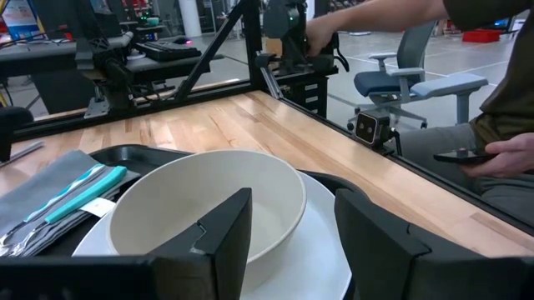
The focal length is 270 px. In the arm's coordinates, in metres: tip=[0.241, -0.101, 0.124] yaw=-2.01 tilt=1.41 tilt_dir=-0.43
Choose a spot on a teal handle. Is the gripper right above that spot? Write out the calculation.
Teal handle: at (112, 179)
Going straight down, the gripper lands: below the picture
Offset right in the picture ≈ -0.239 m
Offset up in the picture ≈ 0.221 m
Picture right, in the arm's axes = (cos(yaw), sin(yaw)) = (cos(-2.01), sin(-2.01)) = (-0.425, -0.905)
Picture up, in the arm's axes = (-sin(yaw), cos(yaw)) = (0.905, -0.425)
Move = offset right × picture right + offset up × picture up = -0.239 × (-0.425, -0.905) + 0.221 × (0.905, -0.425) = (0.302, 0.122) m
New position = tip + move = (0.241, -0.101) + (0.302, 0.122) = (0.543, 0.021) m
Length of the move = √(0.302² + 0.122²) = 0.326 m
Lined up (within 0.02 m)? 0.326 ≥ 0.02, so no
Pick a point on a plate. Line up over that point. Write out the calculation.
Plate: at (312, 278)
Going straight down, the gripper lands: below the picture
Offset right in the picture ≈ 0.019 m
Offset up in the picture ≈ 0.068 m
Picture right, in the arm's axes = (cos(yaw), sin(yaw)) = (cos(-2.01), sin(-2.01)) = (-0.425, -0.905)
Picture up, in the arm's axes = (-sin(yaw), cos(yaw)) = (0.905, -0.425)
Move = offset right × picture right + offset up × picture up = 0.019 × (-0.425, -0.905) + 0.068 × (0.905, -0.425) = (0.053, -0.046) m
New position = tip + move = (0.241, -0.101) + (0.053, -0.046) = (0.294, -0.147) m
Length of the move = √(0.053² + (-0.046)²) = 0.070 m
Lined up already (within 0.02 m)? 0.070 ≥ 0.02, so no
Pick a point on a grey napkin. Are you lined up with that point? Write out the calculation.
Grey napkin: at (25, 199)
Going straight down, the gripper lands: below the picture
Offset right in the picture ≈ -0.357 m
Offset up in the picture ≈ 0.202 m
Picture right, in the arm's axes = (cos(yaw), sin(yaw)) = (cos(-2.01), sin(-2.01)) = (-0.425, -0.905)
Picture up, in the arm's axes = (-sin(yaw), cos(yaw)) = (0.905, -0.425)
Move = offset right × picture right + offset up × picture up = -0.357 × (-0.425, -0.905) + 0.202 × (0.905, -0.425) = (0.335, 0.237) m
New position = tip + move = (0.241, -0.101) + (0.335, 0.237) = (0.576, 0.136) m
Length of the move = √(0.335² + 0.237²) = 0.410 m
Lined up (within 0.02 m)? 0.410 ≥ 0.02, so no
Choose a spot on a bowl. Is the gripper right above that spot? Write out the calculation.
Bowl: at (182, 190)
Going straight down, the gripper lands: below the picture
Offset right in the picture ≈ -0.120 m
Offset up in the picture ≈ 0.167 m
Picture right, in the arm's axes = (cos(yaw), sin(yaw)) = (cos(-2.01), sin(-2.01)) = (-0.425, -0.905)
Picture up, in the arm's axes = (-sin(yaw), cos(yaw)) = (0.905, -0.425)
Move = offset right × picture right + offset up × picture up = -0.120 × (-0.425, -0.905) + 0.167 × (0.905, -0.425) = (0.202, 0.038) m
New position = tip + move = (0.241, -0.101) + (0.202, 0.038) = (0.443, -0.063) m
Length of the move = √(0.202² + 0.038²) = 0.206 m
Lined up (within 0.02 m)? 0.206 ≥ 0.02, so no
